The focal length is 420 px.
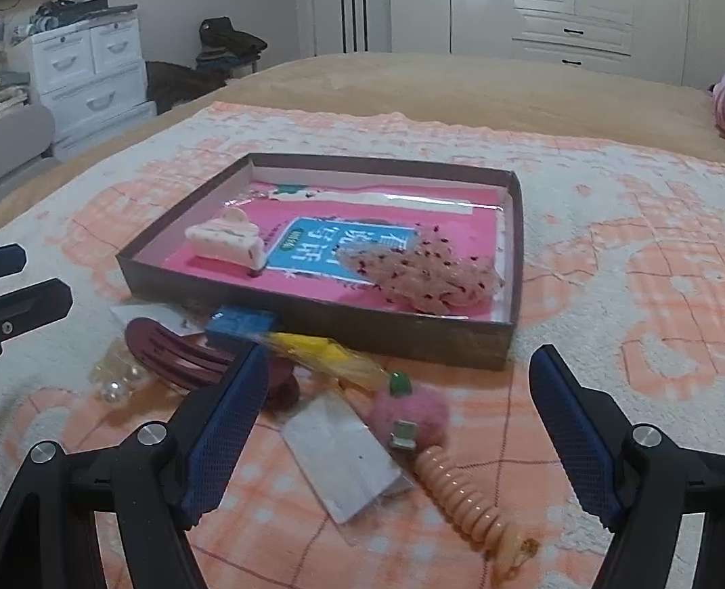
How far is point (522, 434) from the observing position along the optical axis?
0.644ft

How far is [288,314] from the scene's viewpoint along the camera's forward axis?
25.7 cm

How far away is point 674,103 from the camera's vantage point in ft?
2.959

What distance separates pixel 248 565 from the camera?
5.91 inches

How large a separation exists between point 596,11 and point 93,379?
280.4 cm

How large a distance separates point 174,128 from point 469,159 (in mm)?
556

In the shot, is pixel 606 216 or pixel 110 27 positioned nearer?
pixel 606 216

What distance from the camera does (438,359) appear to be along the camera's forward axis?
245 mm

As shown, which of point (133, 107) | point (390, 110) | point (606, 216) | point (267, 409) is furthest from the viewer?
point (133, 107)

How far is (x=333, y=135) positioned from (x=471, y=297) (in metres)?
0.408

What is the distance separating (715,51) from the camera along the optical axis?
1.551 m

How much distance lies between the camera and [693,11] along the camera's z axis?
147.0 centimetres

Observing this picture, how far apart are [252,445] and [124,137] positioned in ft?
2.493

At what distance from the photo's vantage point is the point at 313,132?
606 mm

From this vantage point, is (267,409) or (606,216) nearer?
(267,409)

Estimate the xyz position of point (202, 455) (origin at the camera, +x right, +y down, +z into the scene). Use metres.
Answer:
(-0.032, 0.033, 0.076)

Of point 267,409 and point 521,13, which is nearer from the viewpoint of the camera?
point 267,409

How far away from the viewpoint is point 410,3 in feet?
7.072

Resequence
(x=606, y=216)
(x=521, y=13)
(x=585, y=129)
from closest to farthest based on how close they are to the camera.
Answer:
1. (x=606, y=216)
2. (x=585, y=129)
3. (x=521, y=13)

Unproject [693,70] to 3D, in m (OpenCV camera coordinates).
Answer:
(2.080, -1.357, 1.703)

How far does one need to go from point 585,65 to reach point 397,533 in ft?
8.987

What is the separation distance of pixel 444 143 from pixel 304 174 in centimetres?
20.3

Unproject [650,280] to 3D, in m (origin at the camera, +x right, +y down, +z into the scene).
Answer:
(0.231, -0.005, 0.278)
